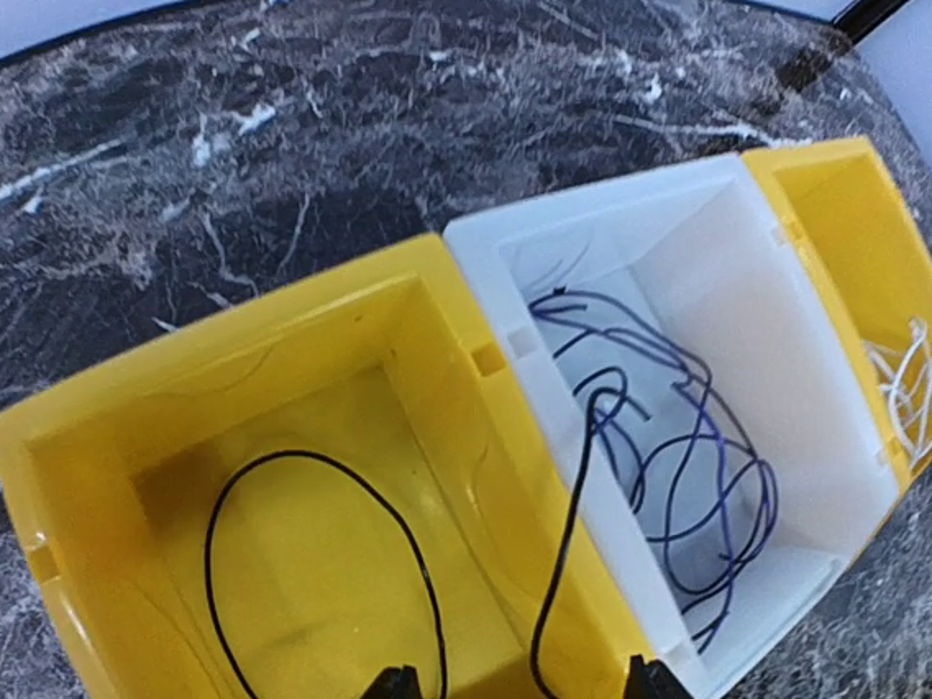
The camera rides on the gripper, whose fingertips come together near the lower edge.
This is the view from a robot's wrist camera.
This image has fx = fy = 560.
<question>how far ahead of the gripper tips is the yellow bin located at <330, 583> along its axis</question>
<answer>71 millimeters</answer>
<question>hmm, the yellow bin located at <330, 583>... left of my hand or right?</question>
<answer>left</answer>
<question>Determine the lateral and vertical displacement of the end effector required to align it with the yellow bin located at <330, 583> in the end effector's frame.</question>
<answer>left by 63 millimeters, down by 42 millimeters</answer>
